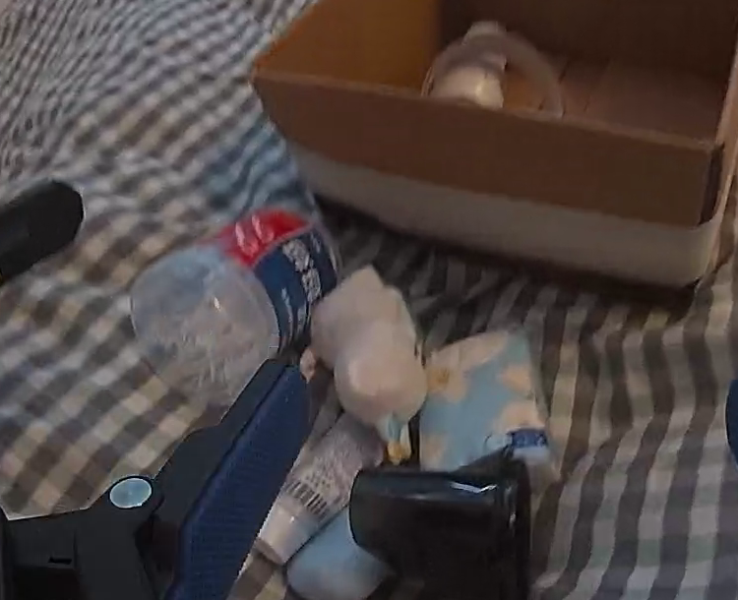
1. Depth reading at the surface at x=385, y=5?
About 13.4 inches
2. Depth reading at the surface at x=671, y=334?
About 9.0 inches
3. Depth reading at the surface at x=264, y=163?
About 14.4 inches
